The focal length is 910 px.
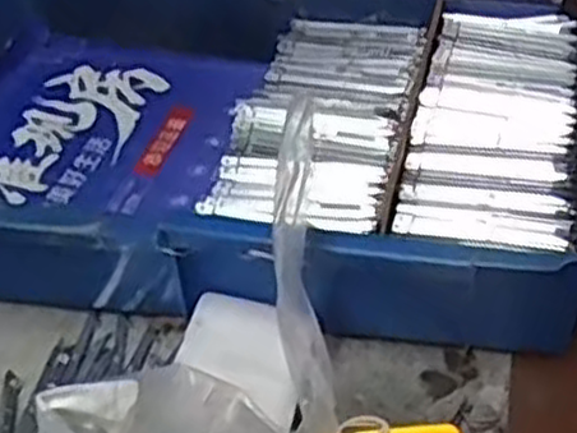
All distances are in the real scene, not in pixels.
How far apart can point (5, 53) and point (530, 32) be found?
14.09 inches

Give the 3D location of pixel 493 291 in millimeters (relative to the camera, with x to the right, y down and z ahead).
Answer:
(96, 35, 422)

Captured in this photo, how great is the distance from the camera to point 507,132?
19.82 inches

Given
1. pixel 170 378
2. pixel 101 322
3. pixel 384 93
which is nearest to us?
pixel 170 378

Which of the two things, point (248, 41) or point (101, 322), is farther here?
point (248, 41)

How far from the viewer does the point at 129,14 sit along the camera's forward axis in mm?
694

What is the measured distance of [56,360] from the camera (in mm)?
485

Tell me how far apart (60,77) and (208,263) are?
11.04 inches

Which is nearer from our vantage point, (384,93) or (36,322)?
(36,322)

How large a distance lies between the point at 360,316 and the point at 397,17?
248 millimetres

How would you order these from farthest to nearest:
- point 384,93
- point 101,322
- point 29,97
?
1. point 29,97
2. point 384,93
3. point 101,322

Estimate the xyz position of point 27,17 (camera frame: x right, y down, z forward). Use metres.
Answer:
(-0.175, -0.138, 0.704)

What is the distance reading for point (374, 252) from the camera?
1.412ft

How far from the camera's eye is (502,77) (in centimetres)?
55.8

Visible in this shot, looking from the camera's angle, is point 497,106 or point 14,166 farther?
point 14,166

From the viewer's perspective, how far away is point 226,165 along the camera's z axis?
529 mm

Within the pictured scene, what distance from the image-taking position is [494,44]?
587 mm

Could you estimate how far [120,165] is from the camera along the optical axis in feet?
2.014

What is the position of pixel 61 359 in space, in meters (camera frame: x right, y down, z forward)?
(-0.108, 0.071, 0.486)

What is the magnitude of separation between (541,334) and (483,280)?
56 mm

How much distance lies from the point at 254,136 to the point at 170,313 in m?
0.112

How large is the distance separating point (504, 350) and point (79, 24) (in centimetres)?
40.8

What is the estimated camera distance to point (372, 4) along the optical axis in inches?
25.20
